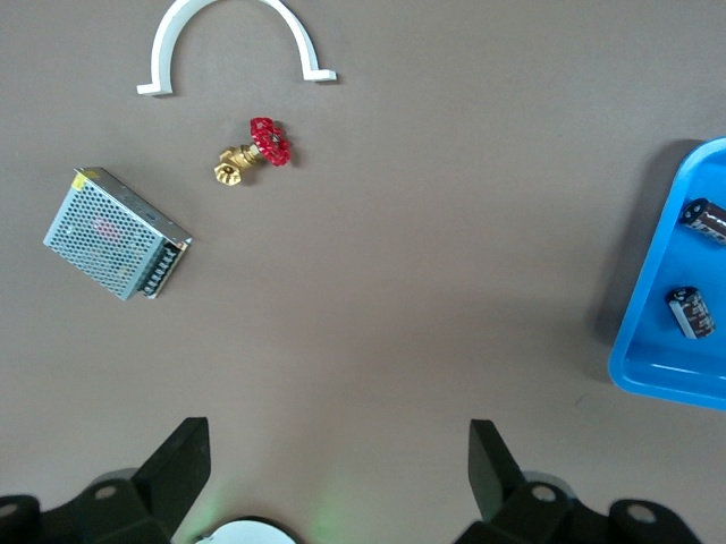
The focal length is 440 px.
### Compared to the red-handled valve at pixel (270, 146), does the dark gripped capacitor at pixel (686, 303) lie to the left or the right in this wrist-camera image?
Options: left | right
right

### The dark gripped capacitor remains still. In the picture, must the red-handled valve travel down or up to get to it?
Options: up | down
down

